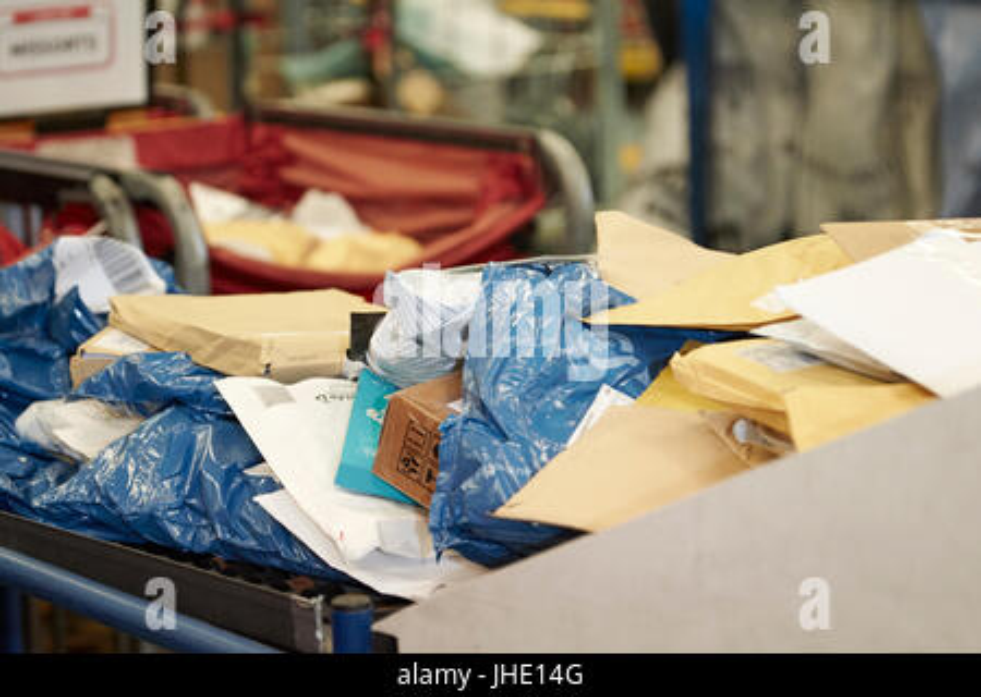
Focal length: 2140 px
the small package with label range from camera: 7.8 ft
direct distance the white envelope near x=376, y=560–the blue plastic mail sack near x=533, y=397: 0.8 ft
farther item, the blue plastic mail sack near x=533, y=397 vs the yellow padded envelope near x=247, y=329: the yellow padded envelope
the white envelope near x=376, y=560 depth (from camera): 7.8 ft
